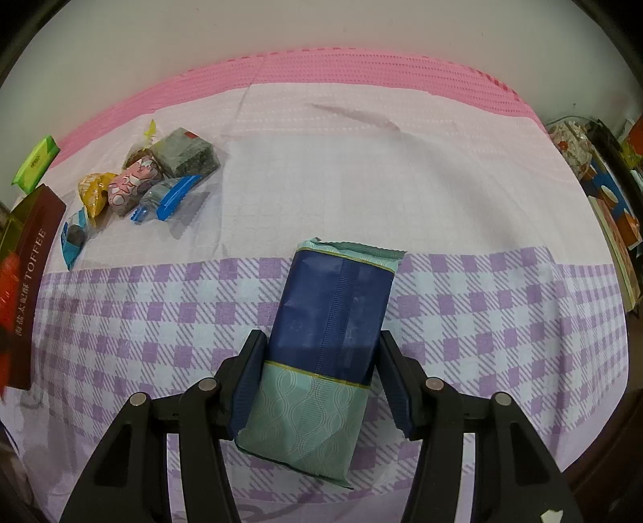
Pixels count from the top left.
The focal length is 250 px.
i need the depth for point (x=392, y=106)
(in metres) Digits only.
0.21

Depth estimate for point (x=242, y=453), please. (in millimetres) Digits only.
100

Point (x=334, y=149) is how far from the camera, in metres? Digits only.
0.18

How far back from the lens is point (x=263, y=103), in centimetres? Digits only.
21

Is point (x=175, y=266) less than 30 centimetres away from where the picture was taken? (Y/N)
Y.

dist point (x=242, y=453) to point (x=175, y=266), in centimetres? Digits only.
12

